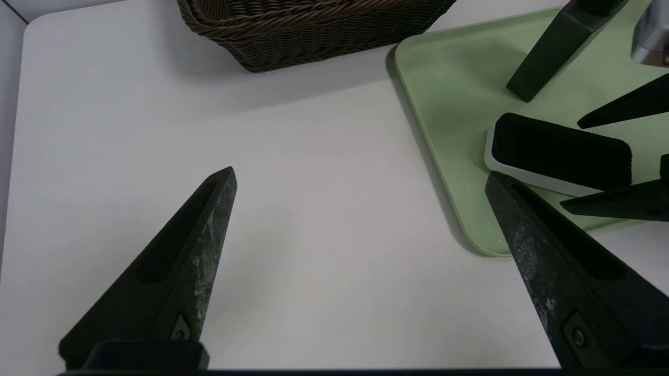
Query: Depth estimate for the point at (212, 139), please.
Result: around 0.362 metres
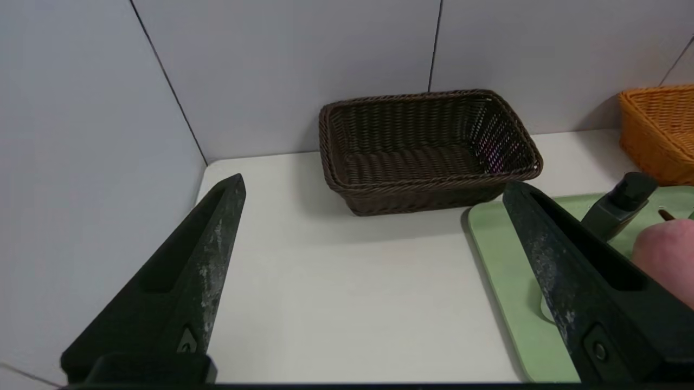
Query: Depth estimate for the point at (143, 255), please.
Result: around 0.442 metres
